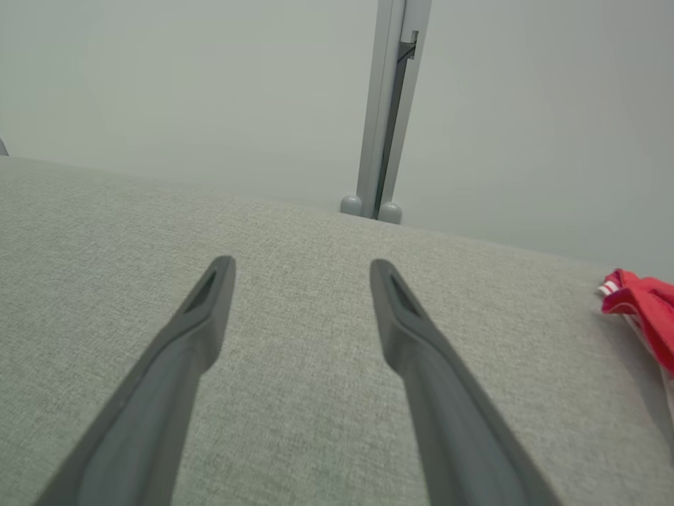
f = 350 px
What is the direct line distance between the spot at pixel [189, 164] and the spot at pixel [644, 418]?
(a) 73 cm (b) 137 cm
(a) 73 cm
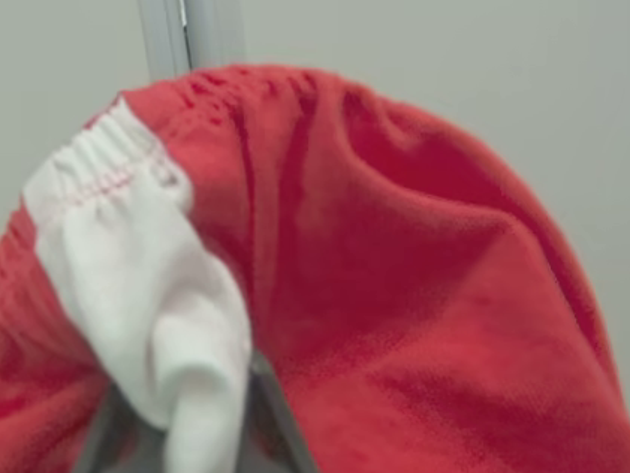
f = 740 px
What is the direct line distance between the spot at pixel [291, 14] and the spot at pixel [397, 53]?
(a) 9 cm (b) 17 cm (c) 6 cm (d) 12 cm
(a) 9 cm
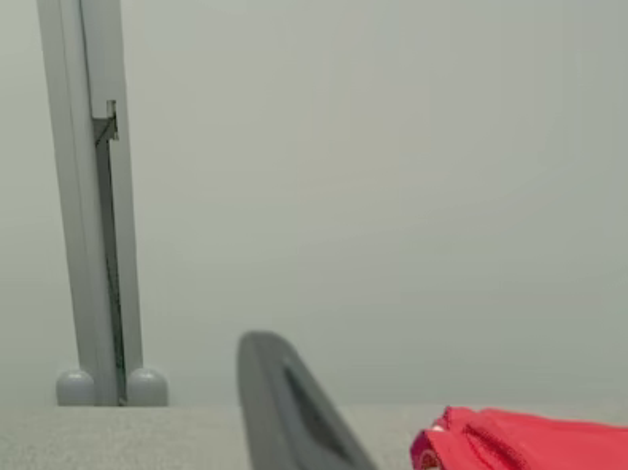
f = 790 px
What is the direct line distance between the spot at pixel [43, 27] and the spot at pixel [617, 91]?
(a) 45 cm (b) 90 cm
(a) 45 cm
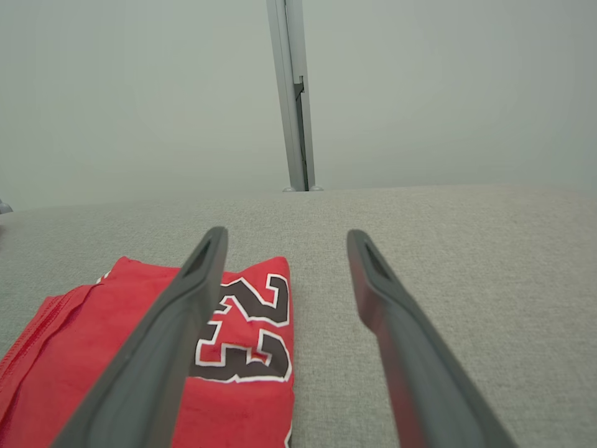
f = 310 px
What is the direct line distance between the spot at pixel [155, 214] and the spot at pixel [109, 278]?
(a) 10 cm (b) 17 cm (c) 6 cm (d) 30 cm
(b) 17 cm
